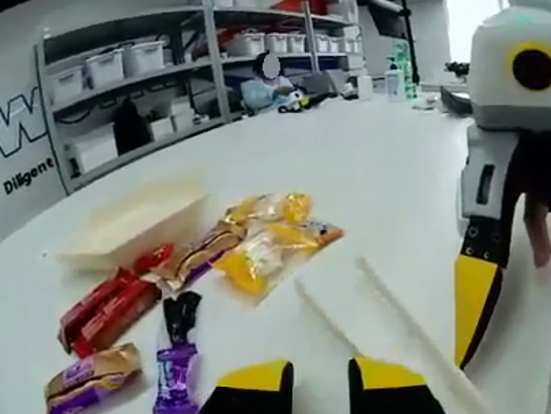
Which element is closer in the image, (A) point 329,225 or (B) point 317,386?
(B) point 317,386

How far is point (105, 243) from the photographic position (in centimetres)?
31.9

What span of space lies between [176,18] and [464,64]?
3.283 meters

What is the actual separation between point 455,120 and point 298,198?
57.2cm

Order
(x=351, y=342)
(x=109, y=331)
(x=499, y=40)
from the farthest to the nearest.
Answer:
(x=109, y=331) → (x=351, y=342) → (x=499, y=40)

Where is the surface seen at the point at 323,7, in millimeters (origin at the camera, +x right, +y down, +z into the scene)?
(605, -3196, 3737)

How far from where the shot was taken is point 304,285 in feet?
0.603

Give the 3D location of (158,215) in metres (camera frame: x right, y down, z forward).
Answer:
(-0.154, 0.009, 0.355)

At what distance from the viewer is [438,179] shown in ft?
0.960

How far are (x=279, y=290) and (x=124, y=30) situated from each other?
2.665m

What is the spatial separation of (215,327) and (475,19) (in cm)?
534.4

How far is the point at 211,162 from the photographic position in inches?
23.27

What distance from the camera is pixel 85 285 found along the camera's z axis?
246 mm

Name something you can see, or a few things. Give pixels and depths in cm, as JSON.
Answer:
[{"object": "cream container", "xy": [138, 217], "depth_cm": 36.8}]

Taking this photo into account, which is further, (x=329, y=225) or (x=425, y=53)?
(x=425, y=53)

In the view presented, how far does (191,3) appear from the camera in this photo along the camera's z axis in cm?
220.6

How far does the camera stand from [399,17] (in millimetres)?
1613

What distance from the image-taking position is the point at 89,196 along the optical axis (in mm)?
654
